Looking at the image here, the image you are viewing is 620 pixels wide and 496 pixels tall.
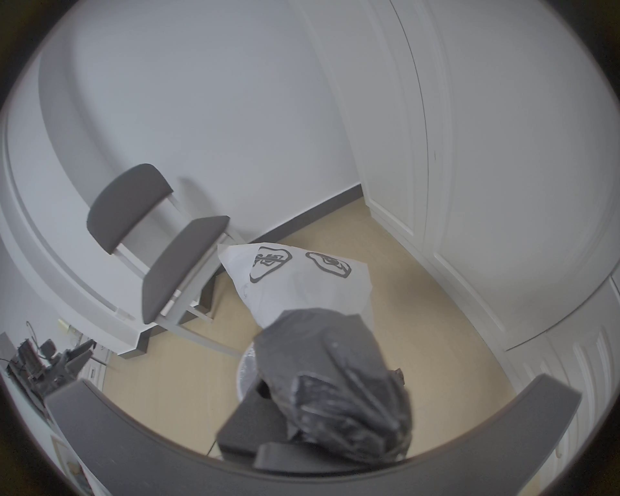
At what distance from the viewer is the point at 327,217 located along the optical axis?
3.342ft

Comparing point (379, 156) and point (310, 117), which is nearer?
point (379, 156)

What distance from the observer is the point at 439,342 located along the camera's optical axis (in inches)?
15.26

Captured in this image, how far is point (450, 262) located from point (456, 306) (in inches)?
7.33

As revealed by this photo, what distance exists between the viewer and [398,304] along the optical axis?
526 millimetres

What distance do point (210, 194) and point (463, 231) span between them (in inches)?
39.53

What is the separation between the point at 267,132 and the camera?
66.5cm

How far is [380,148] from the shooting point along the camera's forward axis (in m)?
0.443

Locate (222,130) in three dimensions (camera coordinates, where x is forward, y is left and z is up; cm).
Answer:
(59.9, 39.4, 53.2)

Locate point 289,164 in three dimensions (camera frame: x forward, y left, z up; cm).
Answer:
(78.9, 10.4, 42.5)

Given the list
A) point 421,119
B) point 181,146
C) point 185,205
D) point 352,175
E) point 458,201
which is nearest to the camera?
point 421,119

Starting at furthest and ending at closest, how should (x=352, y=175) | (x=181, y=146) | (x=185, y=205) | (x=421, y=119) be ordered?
(x=352, y=175)
(x=185, y=205)
(x=181, y=146)
(x=421, y=119)

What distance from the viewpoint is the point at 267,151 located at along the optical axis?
28.31 inches

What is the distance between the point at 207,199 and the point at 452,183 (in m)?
0.979

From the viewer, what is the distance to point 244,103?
554 millimetres

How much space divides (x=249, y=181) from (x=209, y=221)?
38.0cm

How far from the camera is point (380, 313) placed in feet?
1.746

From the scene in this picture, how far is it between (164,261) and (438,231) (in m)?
0.874

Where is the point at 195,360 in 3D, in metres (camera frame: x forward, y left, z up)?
(0.665, 0.600, -0.582)

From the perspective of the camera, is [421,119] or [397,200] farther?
[397,200]

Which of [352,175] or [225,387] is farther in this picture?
[352,175]

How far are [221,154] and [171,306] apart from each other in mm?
675

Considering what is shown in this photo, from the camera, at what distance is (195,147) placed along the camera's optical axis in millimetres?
604
